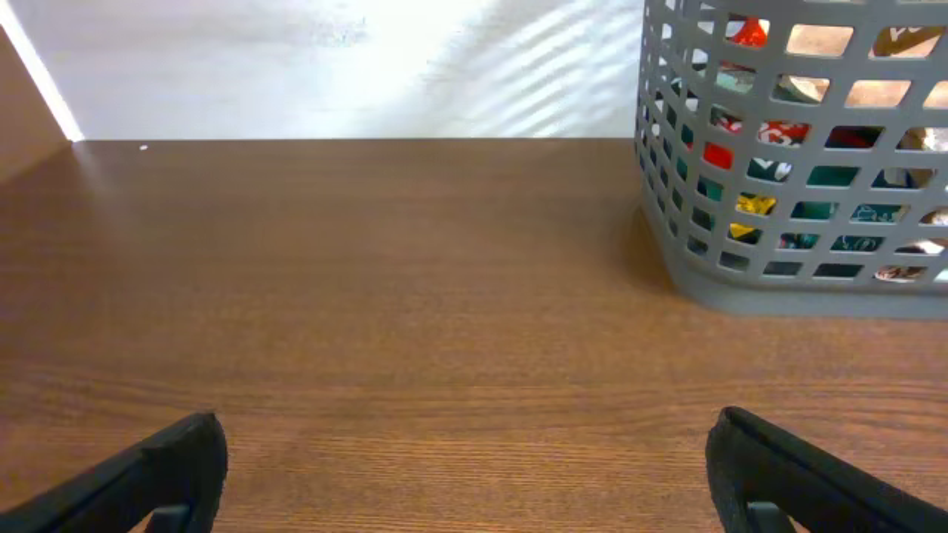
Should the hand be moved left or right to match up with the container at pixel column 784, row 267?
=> Right.
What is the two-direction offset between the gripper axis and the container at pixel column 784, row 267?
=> Right 7.9 inches and down 2.5 inches.
